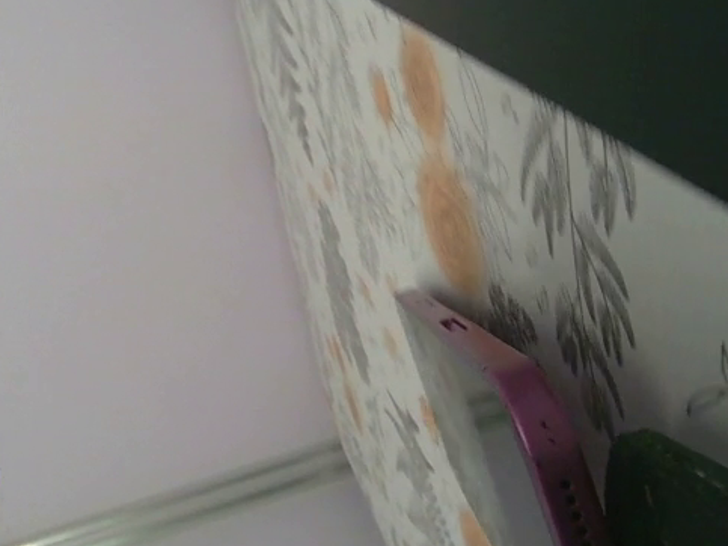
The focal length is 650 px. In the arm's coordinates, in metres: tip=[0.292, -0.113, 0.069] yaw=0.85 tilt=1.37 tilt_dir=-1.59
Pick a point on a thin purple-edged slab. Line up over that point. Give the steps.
Thin purple-edged slab: pixel (525, 426)
Spot straight below the gripper: (692, 356)
Error right in the picture ≈ 0.003 m
Error up in the picture ≈ -0.008 m
Picture right, in the arm's axes = (cos(yaw), sin(yaw)) = (cos(0.85), sin(0.85)) = (0.660, 0.751)
Picture up, in the arm's axes = (-sin(yaw), cos(yaw)) = (-0.751, 0.660)
Move = error right · picture right + error up · picture up = 0.003 · (0.660, 0.751) + (-0.008) · (-0.751, 0.660) = (0.008, -0.003) m
Goal = tip + move = (0.292, -0.113) + (0.008, -0.003) = (0.300, -0.116) m
Distance to move = √(0.008² + (-0.003)²) = 0.009 m
Lined up before the move (within 0.02 m)? 0.009 < 0.02, so yes
